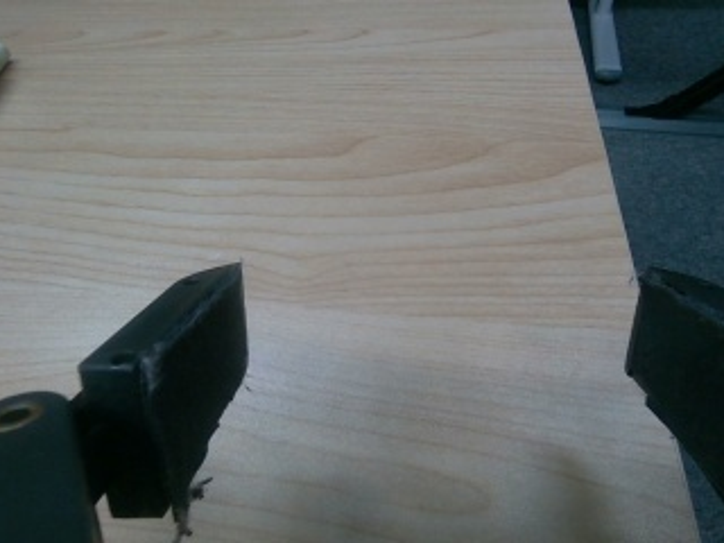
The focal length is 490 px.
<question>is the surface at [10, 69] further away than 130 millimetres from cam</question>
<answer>yes</answer>
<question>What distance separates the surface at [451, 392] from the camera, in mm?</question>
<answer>Estimated at 126 millimetres.</answer>
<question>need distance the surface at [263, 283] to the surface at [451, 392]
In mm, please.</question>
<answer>approx 67 millimetres</answer>
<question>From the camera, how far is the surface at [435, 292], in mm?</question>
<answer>Estimated at 147 millimetres.</answer>
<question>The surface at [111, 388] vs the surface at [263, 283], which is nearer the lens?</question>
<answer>The surface at [111, 388] is nearer.</answer>
